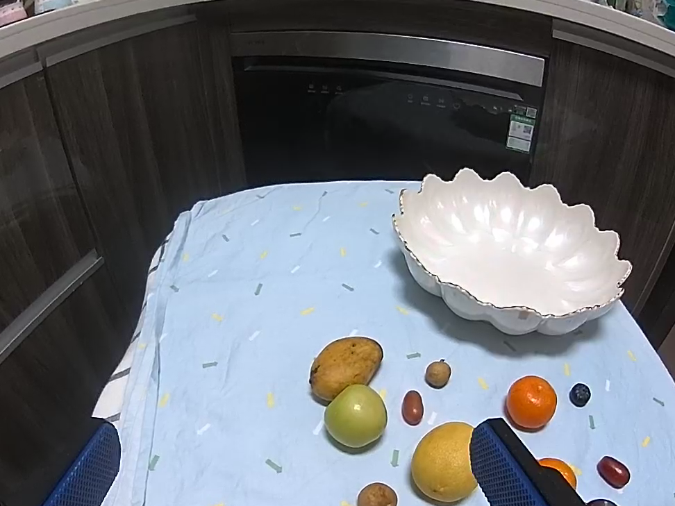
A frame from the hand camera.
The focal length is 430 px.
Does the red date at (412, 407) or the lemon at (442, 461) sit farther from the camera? The more distant is the red date.
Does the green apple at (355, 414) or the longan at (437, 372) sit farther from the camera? The more distant is the longan.
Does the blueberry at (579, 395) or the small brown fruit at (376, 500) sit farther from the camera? The more distant is the blueberry.
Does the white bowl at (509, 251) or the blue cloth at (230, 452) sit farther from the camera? The more distant is the white bowl.
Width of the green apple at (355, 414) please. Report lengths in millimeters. Around 48 mm, I'd say.
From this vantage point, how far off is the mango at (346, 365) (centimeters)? Looks like 35 cm.
